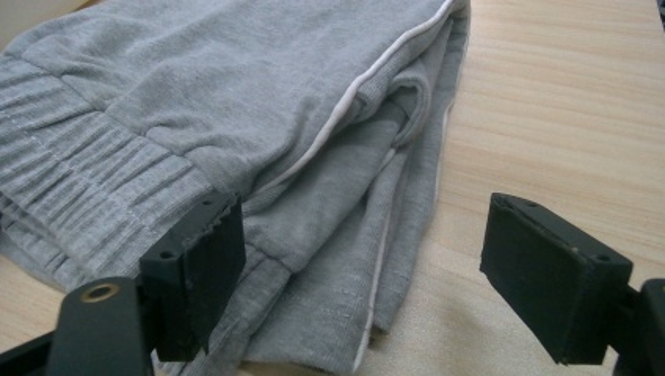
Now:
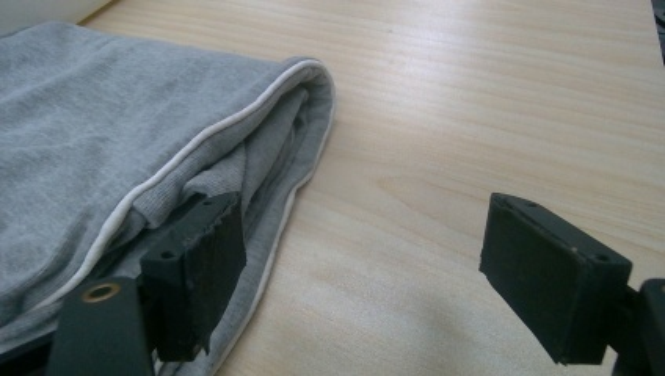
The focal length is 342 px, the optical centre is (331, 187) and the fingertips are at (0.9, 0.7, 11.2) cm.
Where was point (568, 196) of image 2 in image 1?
[572, 206]
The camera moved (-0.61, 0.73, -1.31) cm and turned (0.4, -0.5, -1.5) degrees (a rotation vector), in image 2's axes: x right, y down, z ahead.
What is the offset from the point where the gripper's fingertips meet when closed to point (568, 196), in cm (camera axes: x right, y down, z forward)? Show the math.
In image 1: (572, 206)
Lens distortion: small
Corrected for the turn = (572, 206) rotated by (-0.4, 0.5, 1.5) degrees = (576, 215)
Parallax in y = 215 - 196 = 19 px
Pixels from centre = 215 - 187 = 28 px
Depth = (focal length × move down - pixels from centre × move ahead) / parallax = (342 × 0.73 - 28 × (-1.31)) / 19 = (249.66 - (-36.68)) / 19 = 286.34 / 19 = 15.1 cm
Right of the camera = (x - centre x) × depth / focal length = (568 - 331) × 15.1 / 342 = 10.5 cm
Down from the camera = (y - centre y) × depth / focal length = (196 - 187) × 15.1 / 342 = 0.4 cm
From the fingertips = (right, down, depth) - fingertips = (10.5, 0.4, 15.1) - (0.9, 0.7, 11.2) = (9.6, -0.3, 3.9) cm
If I closed now, would that point be between the fingertips? no
